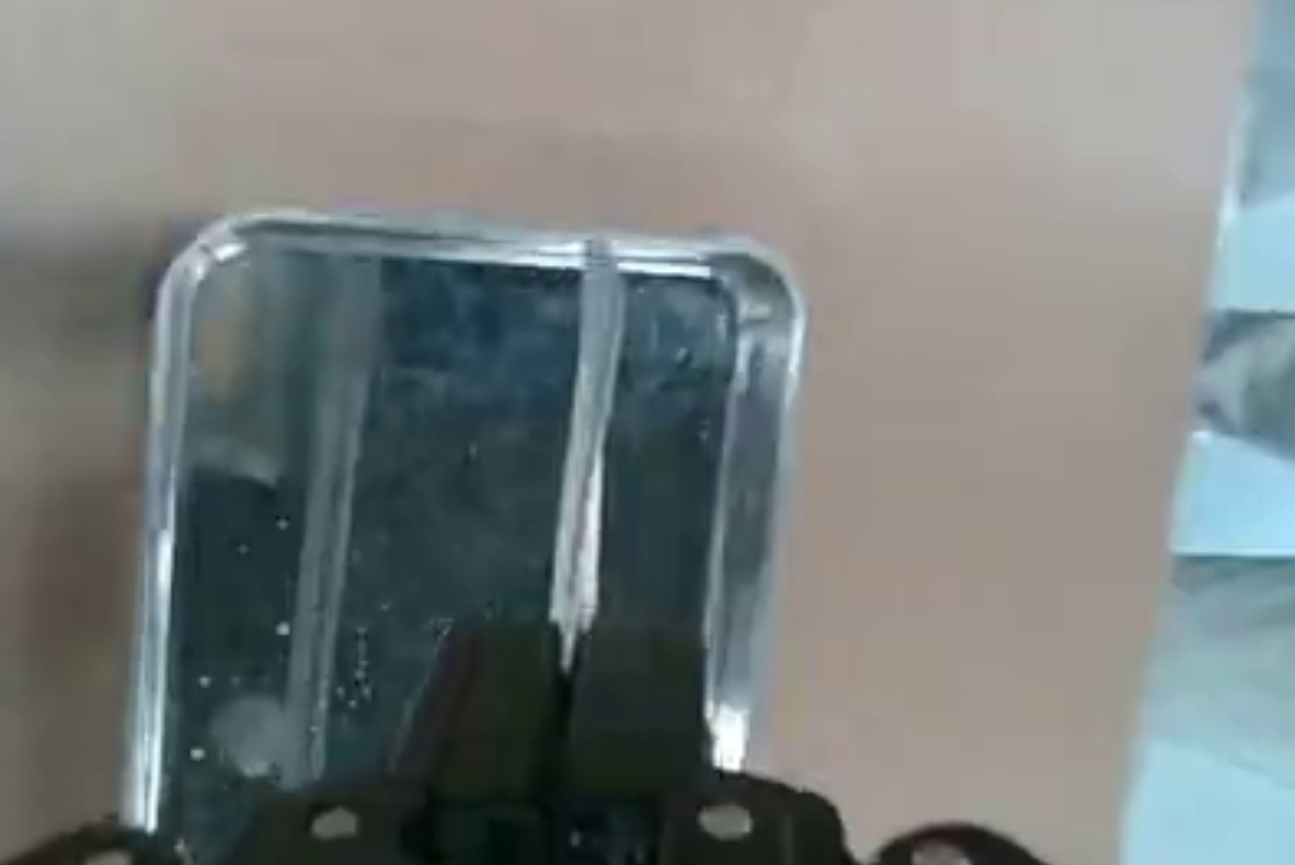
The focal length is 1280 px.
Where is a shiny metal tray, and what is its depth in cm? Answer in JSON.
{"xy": [422, 429], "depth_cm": 38.8}
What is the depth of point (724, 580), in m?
0.448
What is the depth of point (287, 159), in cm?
35.8
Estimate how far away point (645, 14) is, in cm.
40.9
